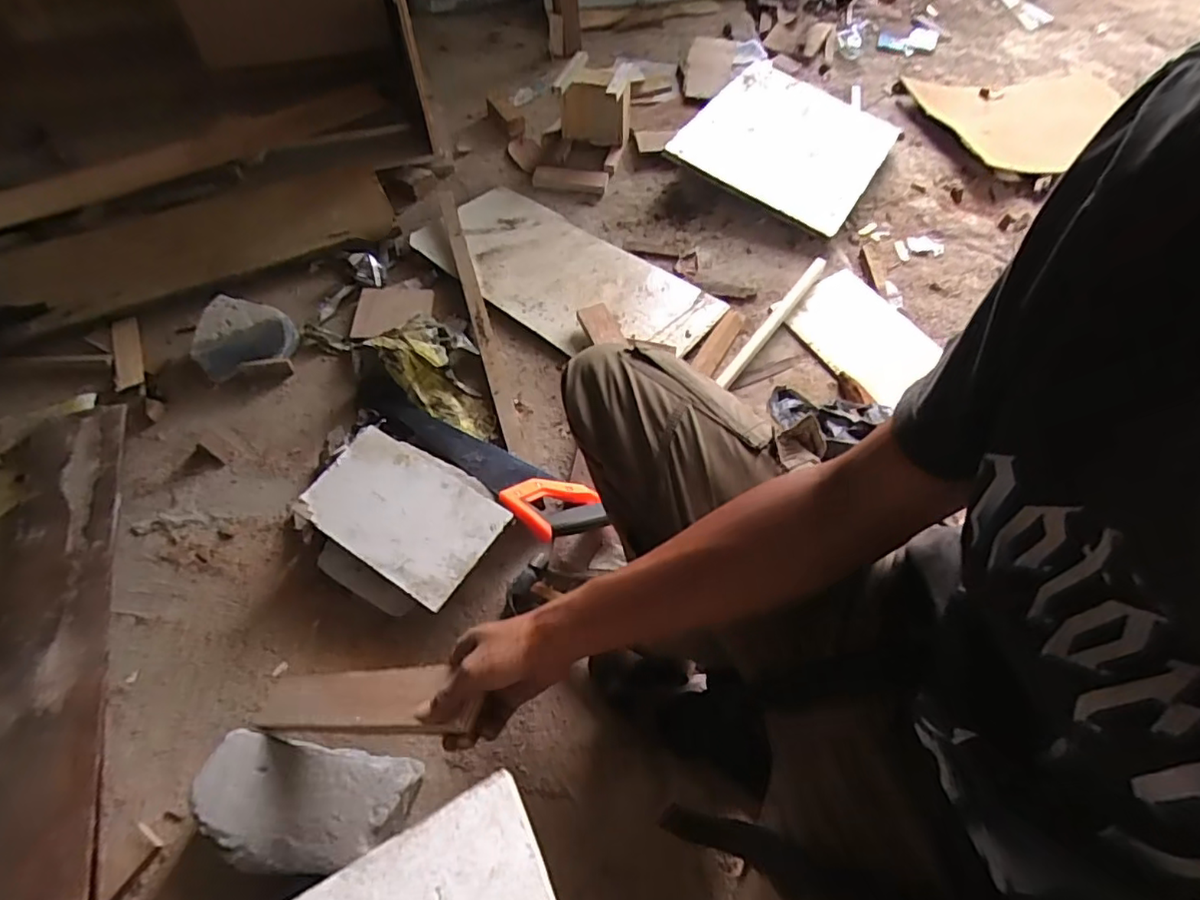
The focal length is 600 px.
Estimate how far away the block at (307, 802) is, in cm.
63.3
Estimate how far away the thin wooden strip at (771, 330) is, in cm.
103.9
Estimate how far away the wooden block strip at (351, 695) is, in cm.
57.4
